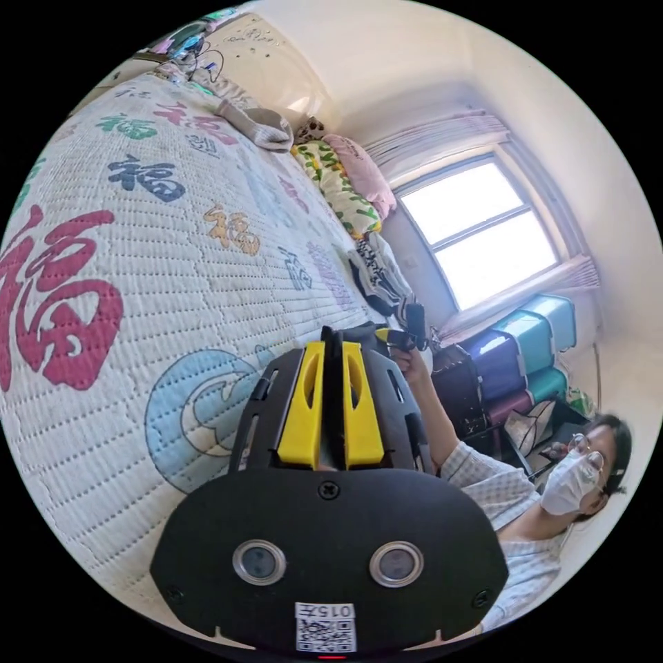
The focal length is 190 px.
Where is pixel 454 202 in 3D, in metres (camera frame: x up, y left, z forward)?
(1.458, -1.293, 1.536)

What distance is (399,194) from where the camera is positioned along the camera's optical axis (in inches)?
66.97

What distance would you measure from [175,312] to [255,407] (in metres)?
0.08

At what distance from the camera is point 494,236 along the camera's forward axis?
56.46 inches

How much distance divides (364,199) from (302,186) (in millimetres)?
830

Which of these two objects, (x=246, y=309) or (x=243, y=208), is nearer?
(x=246, y=309)

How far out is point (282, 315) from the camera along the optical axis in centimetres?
19.2

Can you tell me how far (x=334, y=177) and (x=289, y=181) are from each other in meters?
0.90

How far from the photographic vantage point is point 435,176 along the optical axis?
1499mm

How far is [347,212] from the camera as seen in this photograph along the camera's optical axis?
1142mm

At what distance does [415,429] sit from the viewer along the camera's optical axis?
69 mm

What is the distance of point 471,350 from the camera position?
46.97 inches

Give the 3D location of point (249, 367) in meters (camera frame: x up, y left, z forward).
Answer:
(-0.022, 0.064, 0.135)

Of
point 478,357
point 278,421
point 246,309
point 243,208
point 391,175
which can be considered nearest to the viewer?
point 278,421

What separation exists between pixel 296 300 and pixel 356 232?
1.22m

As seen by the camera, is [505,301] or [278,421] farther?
[505,301]

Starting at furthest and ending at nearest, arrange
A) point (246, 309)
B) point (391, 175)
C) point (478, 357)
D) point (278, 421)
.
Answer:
point (391, 175) > point (478, 357) > point (246, 309) > point (278, 421)

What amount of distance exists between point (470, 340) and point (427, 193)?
162.9cm

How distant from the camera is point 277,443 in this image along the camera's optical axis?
0.06 metres

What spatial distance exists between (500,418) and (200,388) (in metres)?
1.56

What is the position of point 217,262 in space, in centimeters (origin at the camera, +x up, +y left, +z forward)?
(6.4, 9.9, 13.8)

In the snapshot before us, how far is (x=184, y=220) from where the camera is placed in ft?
0.37

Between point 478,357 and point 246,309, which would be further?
point 478,357
